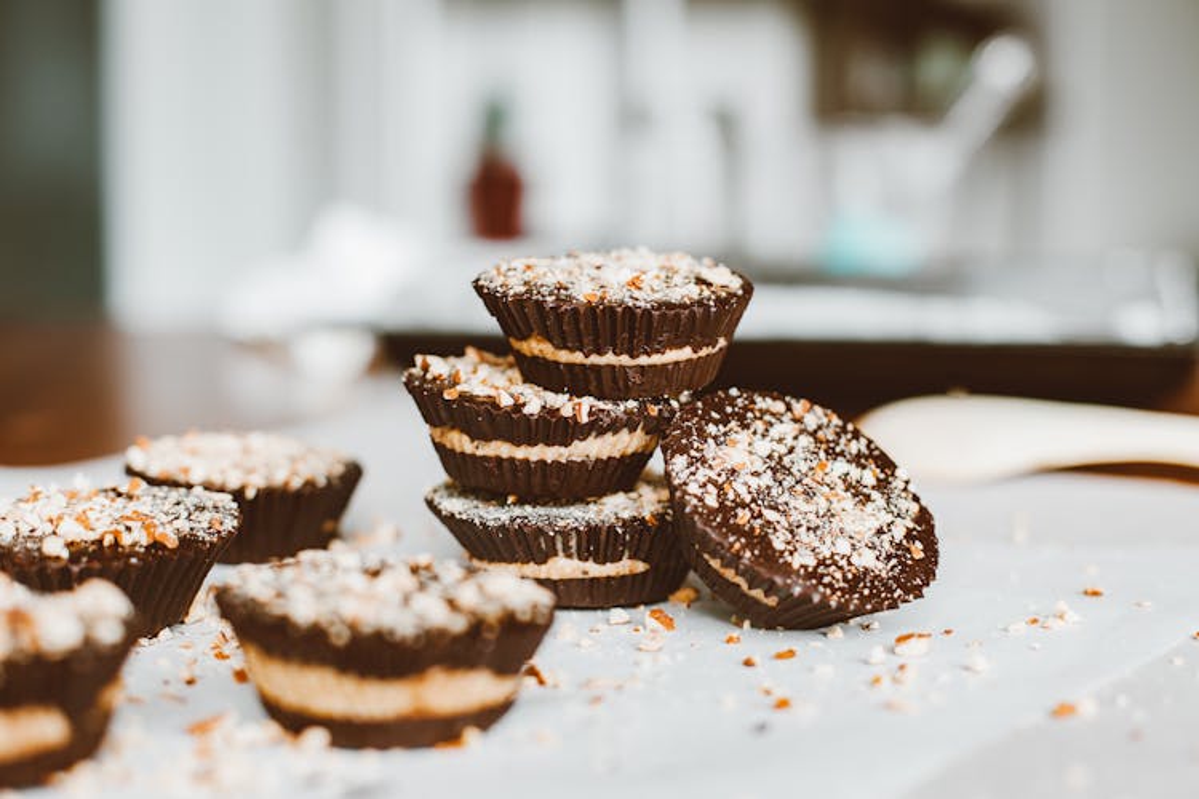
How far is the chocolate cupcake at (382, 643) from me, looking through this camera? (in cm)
around 30.2 cm
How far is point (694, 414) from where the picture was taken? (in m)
around 0.368 m
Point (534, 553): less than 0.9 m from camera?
yes
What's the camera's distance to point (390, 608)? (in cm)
around 30.5 cm
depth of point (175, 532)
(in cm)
around 35.4 cm
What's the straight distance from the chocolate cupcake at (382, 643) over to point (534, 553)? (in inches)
around 2.8 in
